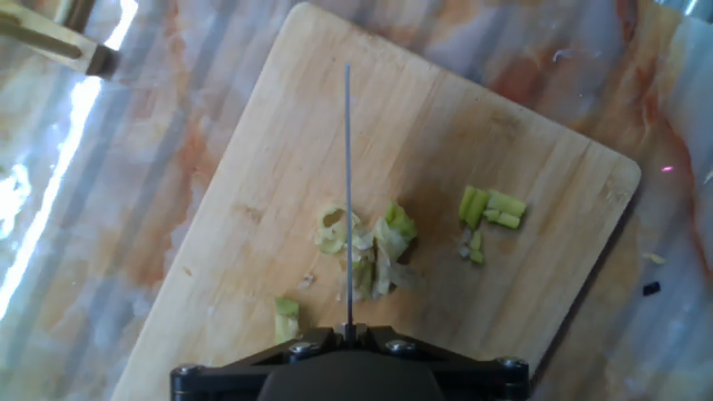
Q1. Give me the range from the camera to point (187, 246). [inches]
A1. 12.4

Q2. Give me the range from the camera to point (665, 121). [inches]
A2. 12.4

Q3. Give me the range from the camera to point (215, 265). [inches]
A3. 12.4

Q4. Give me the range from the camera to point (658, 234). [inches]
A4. 12.7

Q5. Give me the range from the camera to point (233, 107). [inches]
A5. 12.8

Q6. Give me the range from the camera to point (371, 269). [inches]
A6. 12.3

